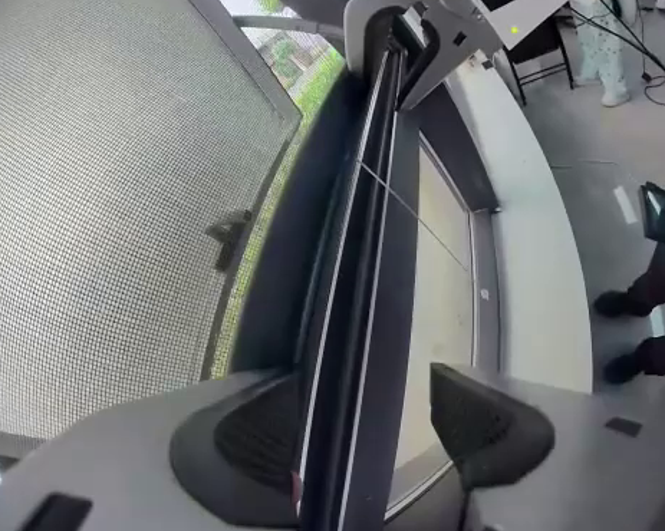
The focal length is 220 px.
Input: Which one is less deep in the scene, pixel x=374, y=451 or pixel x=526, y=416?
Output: pixel x=526, y=416
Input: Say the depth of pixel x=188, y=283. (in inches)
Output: 13.8 in
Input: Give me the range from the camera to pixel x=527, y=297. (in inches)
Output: 21.5 in
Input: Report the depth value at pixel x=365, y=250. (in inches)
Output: 6.5 in
